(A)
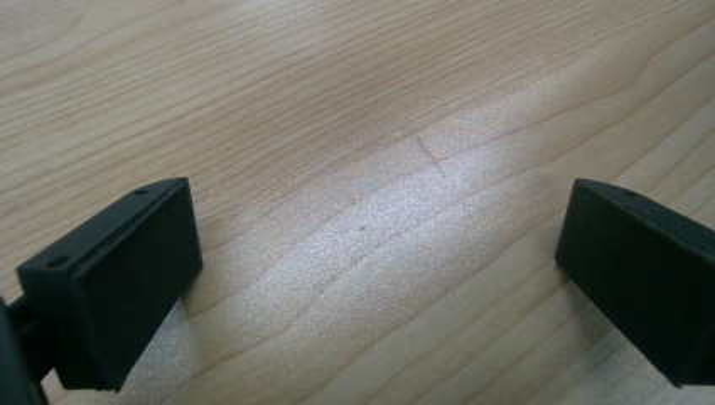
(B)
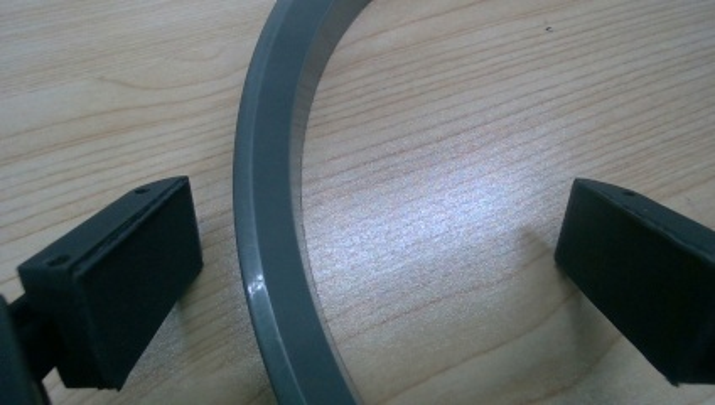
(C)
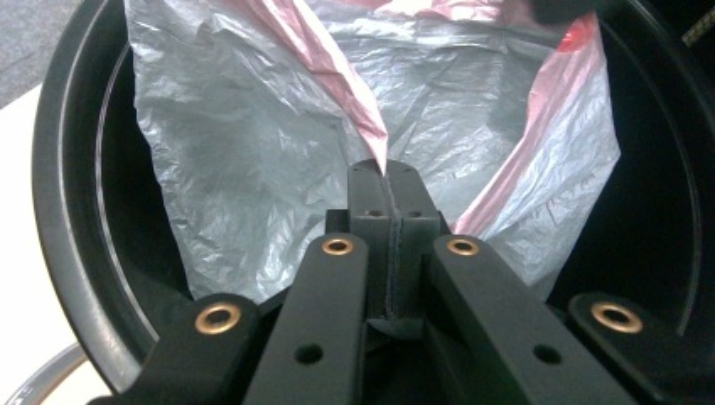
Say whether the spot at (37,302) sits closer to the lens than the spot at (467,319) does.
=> no
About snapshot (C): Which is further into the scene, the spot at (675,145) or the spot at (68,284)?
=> the spot at (675,145)
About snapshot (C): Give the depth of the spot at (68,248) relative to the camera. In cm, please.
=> 9.7 centimeters
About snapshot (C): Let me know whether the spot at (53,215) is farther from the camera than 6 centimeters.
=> yes
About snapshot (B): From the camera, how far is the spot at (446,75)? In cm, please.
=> 12.0 centimeters
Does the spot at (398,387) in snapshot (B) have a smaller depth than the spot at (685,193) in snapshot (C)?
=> yes
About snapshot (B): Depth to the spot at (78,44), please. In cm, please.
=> 12.2 centimeters
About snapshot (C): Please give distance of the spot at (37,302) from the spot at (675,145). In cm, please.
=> 46.3 centimeters
